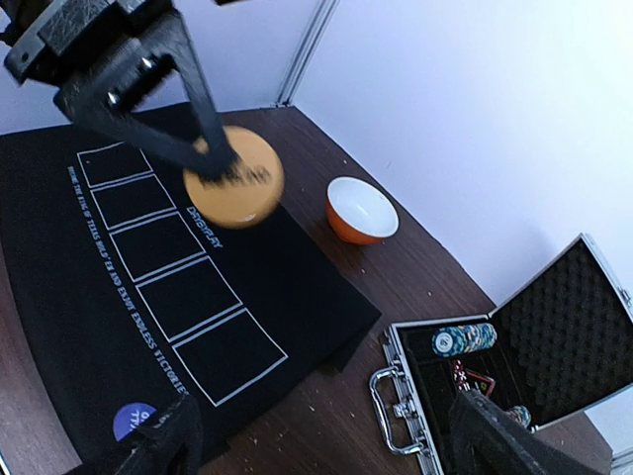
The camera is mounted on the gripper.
- Aligning with the orange disc located at (233, 202). Lateral correction? Vertical correction?
(A) right by 4 cm, then up by 4 cm
(B) left by 4 cm, then up by 4 cm
(C) right by 4 cm, then down by 4 cm
(D) left by 4 cm, then down by 4 cm
- (B) left by 4 cm, then up by 4 cm
- How far is it, along the gripper's heading, from the fingertips to the orange disc located at (233, 202)?
(A) 9 cm
(B) 25 cm
(C) 14 cm
- (A) 9 cm
